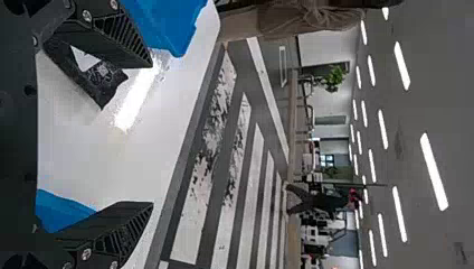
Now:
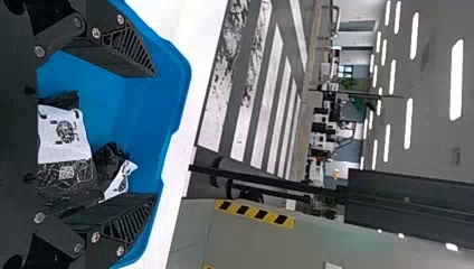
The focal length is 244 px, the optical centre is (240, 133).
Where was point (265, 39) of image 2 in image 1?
[246, 138]
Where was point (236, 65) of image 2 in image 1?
[216, 164]
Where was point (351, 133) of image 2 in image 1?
[343, 224]
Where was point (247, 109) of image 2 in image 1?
[230, 208]
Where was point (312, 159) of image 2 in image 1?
[306, 257]
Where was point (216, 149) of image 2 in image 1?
[193, 261]
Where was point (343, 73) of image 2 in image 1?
[325, 162]
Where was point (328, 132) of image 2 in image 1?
[319, 225]
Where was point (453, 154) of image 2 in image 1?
[456, 250]
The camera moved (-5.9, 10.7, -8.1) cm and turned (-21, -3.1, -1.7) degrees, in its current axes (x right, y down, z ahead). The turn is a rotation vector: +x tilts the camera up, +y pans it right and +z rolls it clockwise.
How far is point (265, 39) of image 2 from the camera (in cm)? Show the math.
Same point in image 1: (246, 138)
Lens distortion: small
With the camera's turn undone = (246, 138) rotated by (21, 3.1, 1.7) degrees = (261, 45)
Disparity in y = 45 - 39 = 6 px, too small to triangulate
Estimated depth ≈ 331.4 cm
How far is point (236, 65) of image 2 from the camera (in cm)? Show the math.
Same point in image 1: (216, 164)
Lens distortion: small
With the camera's turn undone = (216, 164) rotated by (21, 3.1, 1.7) degrees = (229, 73)
Disparity in y = 73 - 65 = 8 px, too small to triangulate
Estimated depth ≈ 256.3 cm
